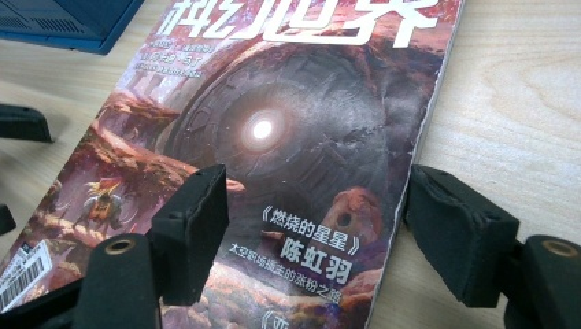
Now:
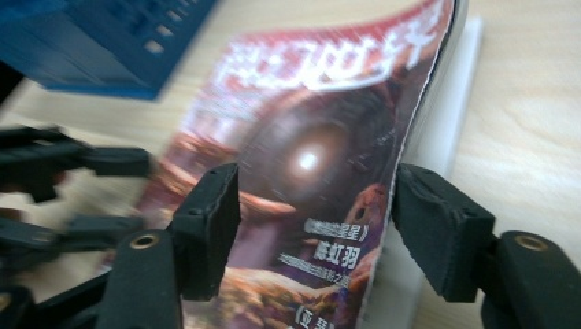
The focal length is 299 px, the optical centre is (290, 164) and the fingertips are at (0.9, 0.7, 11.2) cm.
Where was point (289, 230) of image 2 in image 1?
[238, 214]
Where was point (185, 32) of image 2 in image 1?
out of view
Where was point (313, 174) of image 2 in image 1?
[267, 147]
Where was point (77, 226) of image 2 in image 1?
out of view
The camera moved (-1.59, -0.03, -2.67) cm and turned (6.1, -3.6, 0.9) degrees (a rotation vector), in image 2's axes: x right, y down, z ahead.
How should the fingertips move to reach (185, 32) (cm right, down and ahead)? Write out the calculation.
Match in image 1: out of view, so can't triangulate
Depth by eye ≈ 28.4 cm
Right of the camera ≈ -10.0 cm
Down from the camera ≈ -12.7 cm
Offset = (right, down, depth) − fingertips = (-10.0, -12.7, 28.4) − (0.9, 0.7, 11.2) = (-10.9, -13.4, 17.2) cm
Between the fingers? no
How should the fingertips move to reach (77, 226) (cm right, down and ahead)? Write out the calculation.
Match in image 1: out of view, so can't triangulate
Depth by eye ≈ 16.2 cm
Right of the camera ≈ -11.7 cm
Down from the camera ≈ 3.4 cm
Offset = (right, down, depth) − fingertips = (-11.7, 3.4, 16.2) − (0.9, 0.7, 11.2) = (-12.6, 2.7, 5.0) cm
Between the fingers? no
